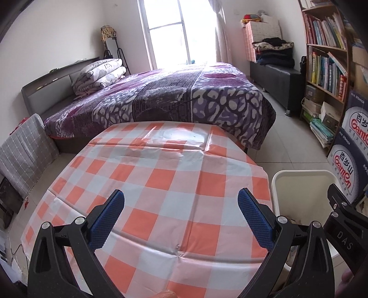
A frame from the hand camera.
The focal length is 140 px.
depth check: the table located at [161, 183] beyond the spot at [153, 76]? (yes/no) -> No
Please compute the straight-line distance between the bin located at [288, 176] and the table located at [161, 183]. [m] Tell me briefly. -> roughly 0.289 m
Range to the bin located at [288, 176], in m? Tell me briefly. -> Around 0.254 m.
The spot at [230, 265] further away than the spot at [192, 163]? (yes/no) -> No
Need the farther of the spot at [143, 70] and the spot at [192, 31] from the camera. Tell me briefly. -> The spot at [143, 70] is deeper.
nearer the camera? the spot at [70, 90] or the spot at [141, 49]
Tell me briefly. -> Going with the spot at [70, 90].
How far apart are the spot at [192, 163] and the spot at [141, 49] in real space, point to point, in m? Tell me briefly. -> Approximately 2.733 m.
